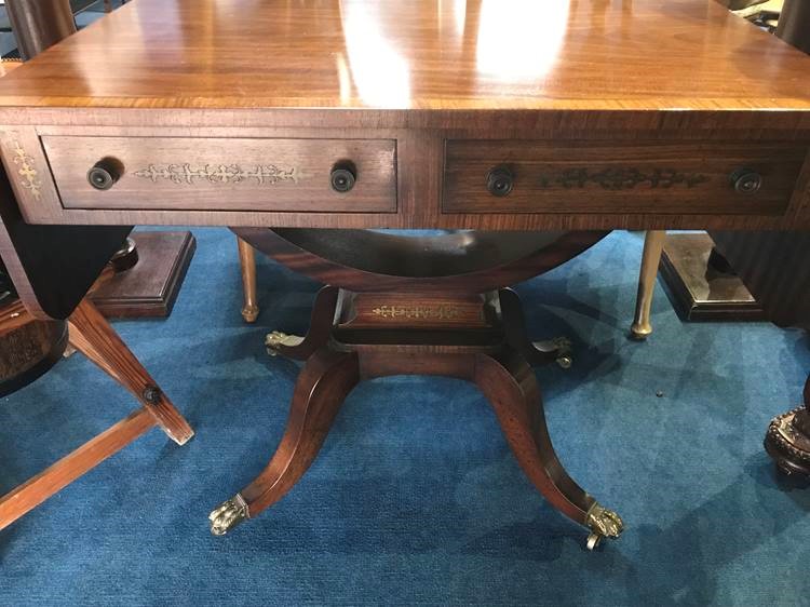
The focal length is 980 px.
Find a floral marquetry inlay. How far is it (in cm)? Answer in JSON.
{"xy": [219, 174], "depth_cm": 103.9}
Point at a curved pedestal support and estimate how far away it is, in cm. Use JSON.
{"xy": [417, 359], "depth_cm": 144.5}
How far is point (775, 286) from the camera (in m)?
1.231
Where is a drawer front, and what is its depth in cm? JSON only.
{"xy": [224, 172], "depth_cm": 103.7}
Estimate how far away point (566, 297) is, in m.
1.903
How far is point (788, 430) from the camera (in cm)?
145.1
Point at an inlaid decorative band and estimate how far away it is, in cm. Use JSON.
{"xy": [623, 178], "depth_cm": 103.0}
